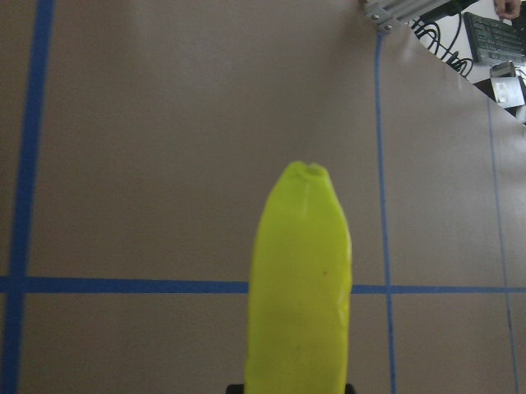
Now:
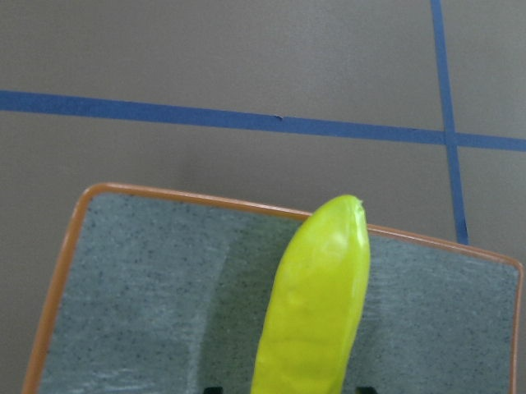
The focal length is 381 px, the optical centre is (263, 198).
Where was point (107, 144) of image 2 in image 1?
out of view
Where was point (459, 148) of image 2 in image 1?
[19, 294]
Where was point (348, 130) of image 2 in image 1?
out of view
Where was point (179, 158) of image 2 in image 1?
out of view
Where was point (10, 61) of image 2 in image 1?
out of view
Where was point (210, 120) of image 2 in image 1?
out of view
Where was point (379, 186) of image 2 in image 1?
out of view
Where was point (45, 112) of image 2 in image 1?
out of view
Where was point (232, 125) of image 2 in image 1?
out of view
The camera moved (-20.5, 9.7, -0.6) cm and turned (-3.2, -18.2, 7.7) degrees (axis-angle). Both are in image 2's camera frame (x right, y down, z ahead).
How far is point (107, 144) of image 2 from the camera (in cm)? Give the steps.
Match in image 1: out of view, so can't triangulate
Depth ≈ 19.5 cm
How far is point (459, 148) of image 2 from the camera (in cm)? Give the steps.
Match in image 1: (19, 294)
Lens distortion: small
Corrected for the turn = (19, 294) rotated by (3.2, 18.2, -7.7) degrees = (178, 281)
Parallax in x = 178 − 459 = -281 px
Pixels from centre = 178 − 263 = -85 px
Depth = (focal length × move right − pixels from centre × move ahead) / parallax = (381 × (-20.5) − (-85) × (-0.6)) / (-281) = (-7810.5 − 51) / (-281) = -7861.5 / (-281) = 28.0 cm
